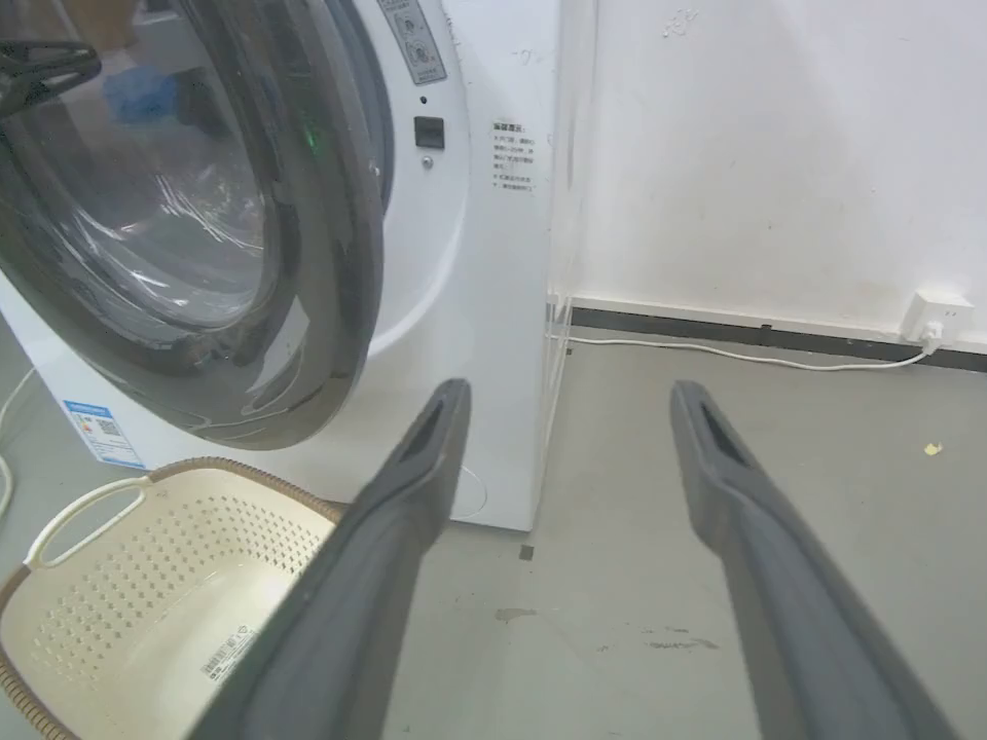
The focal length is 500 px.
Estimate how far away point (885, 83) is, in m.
0.755
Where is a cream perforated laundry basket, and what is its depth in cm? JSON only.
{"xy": [120, 623], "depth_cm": 50.4}
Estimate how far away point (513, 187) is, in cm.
37.7
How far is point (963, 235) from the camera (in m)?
0.872
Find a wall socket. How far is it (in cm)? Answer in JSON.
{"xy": [943, 306], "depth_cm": 92.7}
